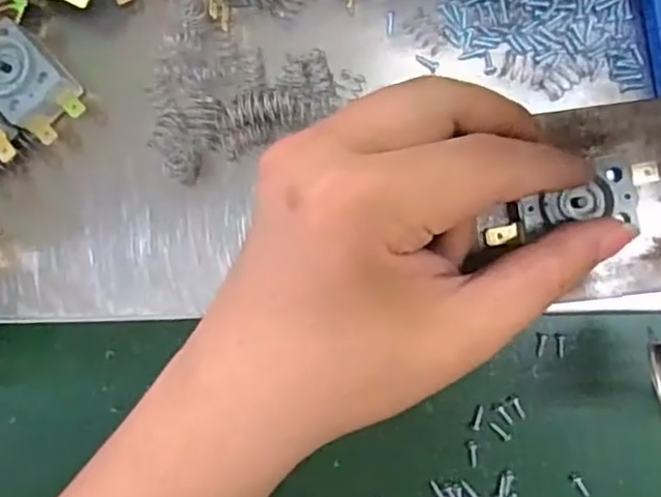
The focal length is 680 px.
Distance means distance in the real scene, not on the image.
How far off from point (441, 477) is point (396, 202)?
0.15 m

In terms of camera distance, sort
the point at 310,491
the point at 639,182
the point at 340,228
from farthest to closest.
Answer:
the point at 310,491, the point at 639,182, the point at 340,228

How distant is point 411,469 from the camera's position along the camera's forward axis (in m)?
0.28

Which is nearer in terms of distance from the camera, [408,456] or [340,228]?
[340,228]

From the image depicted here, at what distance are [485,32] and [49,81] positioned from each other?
0.546 feet

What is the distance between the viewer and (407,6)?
0.838ft

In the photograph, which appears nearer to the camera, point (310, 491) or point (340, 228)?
point (340, 228)

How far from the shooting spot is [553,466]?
273 mm

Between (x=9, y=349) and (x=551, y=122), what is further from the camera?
(x=9, y=349)

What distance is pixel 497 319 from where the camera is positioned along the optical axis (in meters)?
0.19

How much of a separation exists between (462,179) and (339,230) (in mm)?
35

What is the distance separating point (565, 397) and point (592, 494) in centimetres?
3.8

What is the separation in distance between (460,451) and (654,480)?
0.07m

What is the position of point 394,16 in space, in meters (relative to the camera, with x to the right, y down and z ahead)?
(0.025, -0.090, 0.256)

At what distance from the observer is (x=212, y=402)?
0.672ft

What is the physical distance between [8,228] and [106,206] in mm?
41

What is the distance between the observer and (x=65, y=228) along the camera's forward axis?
27.5cm

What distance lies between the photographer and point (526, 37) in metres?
0.25

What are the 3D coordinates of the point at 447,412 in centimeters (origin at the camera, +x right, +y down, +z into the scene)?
(4.7, 6.5, 27.8)

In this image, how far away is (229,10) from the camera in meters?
0.26

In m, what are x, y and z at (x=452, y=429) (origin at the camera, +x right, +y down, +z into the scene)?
(0.049, 0.071, 0.278)

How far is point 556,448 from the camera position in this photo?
27.4 cm

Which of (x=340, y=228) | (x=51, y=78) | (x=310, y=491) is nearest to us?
(x=340, y=228)
